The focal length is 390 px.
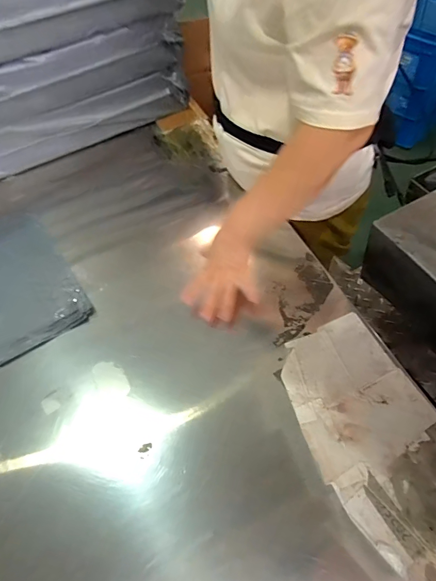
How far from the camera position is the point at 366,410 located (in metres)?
0.535

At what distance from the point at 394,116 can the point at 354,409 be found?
2118 millimetres

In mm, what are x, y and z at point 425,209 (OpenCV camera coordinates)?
(371, -142, 672)

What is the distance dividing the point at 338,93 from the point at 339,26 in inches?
2.58

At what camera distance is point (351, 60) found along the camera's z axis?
48.7 cm

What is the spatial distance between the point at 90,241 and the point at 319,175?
0.773 m

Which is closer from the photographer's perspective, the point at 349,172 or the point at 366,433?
the point at 366,433

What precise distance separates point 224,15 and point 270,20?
117 mm

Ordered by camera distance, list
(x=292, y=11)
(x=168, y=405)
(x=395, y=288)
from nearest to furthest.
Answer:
1. (x=292, y=11)
2. (x=168, y=405)
3. (x=395, y=288)

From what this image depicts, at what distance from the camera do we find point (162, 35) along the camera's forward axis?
0.952m

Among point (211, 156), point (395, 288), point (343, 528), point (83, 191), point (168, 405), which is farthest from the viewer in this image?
point (83, 191)

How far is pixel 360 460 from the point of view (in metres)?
0.493

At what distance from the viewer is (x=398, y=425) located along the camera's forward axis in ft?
1.688

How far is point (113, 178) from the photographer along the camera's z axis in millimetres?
1132

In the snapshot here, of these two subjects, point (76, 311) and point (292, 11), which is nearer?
point (292, 11)

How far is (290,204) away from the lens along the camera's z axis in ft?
1.939

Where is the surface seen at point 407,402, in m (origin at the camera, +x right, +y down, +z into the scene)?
(0.284, 0.168, 0.534)

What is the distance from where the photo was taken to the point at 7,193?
1.033 metres

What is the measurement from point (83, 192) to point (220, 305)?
2.110ft

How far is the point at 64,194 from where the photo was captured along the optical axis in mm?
1095

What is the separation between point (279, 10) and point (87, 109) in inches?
24.76

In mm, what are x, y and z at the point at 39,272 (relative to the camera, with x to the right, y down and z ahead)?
(-336, -27, 794)

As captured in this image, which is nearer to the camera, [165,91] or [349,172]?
[349,172]
